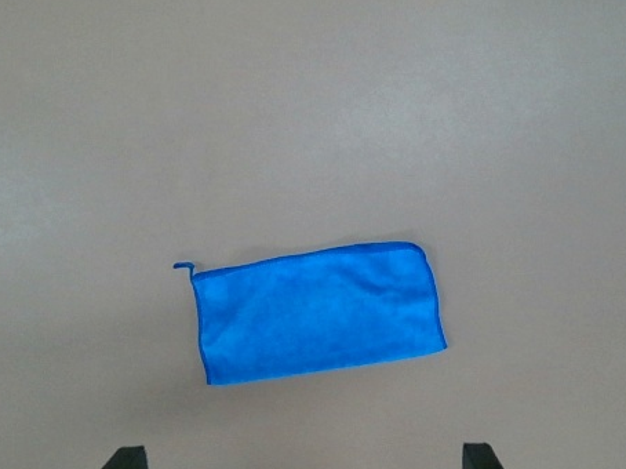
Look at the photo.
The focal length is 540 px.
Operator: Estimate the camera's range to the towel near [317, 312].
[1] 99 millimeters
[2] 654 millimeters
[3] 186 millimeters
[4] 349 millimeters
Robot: 2
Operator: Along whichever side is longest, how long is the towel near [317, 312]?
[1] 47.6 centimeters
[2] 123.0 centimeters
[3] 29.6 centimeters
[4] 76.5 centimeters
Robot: 3
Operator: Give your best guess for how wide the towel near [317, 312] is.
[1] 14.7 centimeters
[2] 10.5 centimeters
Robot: 1
